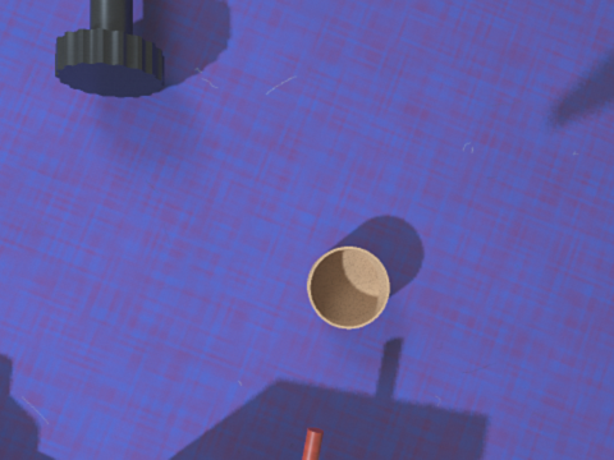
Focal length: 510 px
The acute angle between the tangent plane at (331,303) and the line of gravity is 90 degrees.
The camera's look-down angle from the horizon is 86 degrees.
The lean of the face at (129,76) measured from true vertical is 0 degrees.
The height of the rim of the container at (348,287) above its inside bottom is 1.9 centimetres.
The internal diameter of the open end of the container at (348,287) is 3.7 centimetres.
